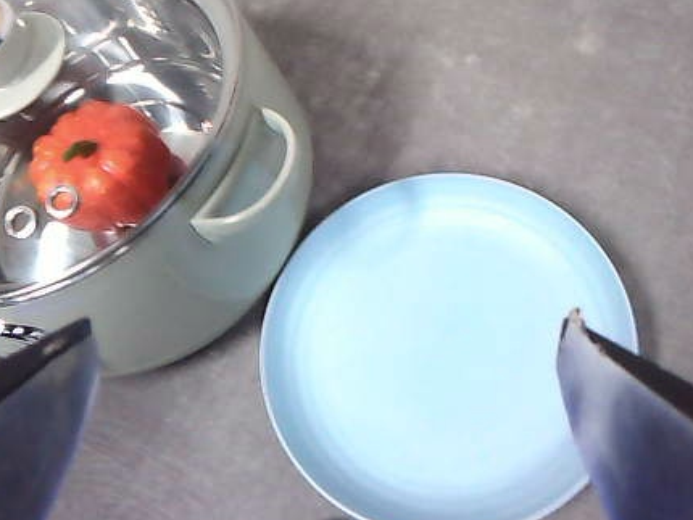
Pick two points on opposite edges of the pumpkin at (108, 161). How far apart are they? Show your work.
True size ≈ 7.7 cm
Edge pixels: (52, 214), (151, 122)
Size in the image = √((151 − 52)² + (214 − 122)²) = 135 px
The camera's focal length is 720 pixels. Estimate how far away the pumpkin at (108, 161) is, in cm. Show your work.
Distance = focal length × true size / size in the image = 720 × 7.7 / 135 = 41.1 cm
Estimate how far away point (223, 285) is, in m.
0.40
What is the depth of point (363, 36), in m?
0.54
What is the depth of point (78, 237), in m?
0.46
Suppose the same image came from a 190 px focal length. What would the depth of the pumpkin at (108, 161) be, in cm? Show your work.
Distance = focal length × true size / size in the image = 190 × 7.7 / 135 = 10.8 cm
